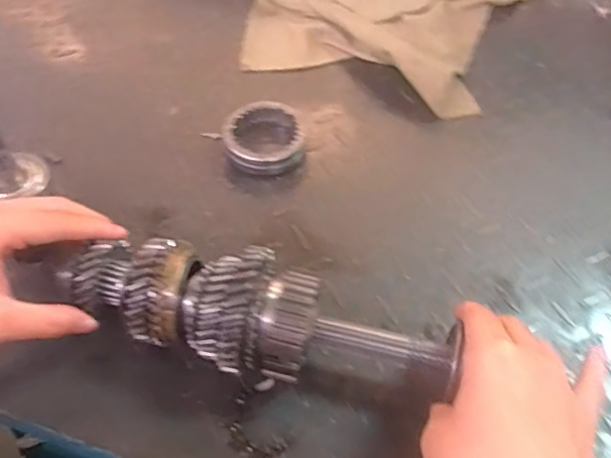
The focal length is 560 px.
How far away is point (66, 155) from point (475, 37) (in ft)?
1.37

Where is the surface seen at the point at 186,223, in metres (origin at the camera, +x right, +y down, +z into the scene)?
(-0.095, -0.004, 0.447)

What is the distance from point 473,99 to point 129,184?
0.32 m

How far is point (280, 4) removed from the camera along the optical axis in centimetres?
59.6

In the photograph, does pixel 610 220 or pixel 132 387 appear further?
pixel 610 220

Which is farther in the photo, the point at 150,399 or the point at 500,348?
the point at 150,399

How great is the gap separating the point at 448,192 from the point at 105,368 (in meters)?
0.30

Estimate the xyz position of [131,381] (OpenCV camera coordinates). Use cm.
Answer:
(-11.4, 10.0, 36.9)

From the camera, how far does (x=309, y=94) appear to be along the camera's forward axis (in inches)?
21.11

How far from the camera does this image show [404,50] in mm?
525

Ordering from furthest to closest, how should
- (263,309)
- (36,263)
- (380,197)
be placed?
(380,197), (36,263), (263,309)

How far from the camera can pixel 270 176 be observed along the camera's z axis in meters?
0.47

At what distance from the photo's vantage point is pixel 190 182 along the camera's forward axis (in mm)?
471

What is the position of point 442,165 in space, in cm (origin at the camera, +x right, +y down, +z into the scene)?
(11.9, -5.5, 49.0)

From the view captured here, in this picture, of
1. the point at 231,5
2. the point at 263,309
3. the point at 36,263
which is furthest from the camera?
the point at 231,5

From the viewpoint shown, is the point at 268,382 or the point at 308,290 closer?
the point at 308,290

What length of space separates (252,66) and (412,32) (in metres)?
0.17

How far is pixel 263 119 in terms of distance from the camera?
505mm

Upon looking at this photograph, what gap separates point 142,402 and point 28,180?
0.17m

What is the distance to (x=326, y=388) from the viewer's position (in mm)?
368

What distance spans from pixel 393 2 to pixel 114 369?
46.8 cm

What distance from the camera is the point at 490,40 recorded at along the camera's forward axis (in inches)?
23.11

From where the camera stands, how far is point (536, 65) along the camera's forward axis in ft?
1.86
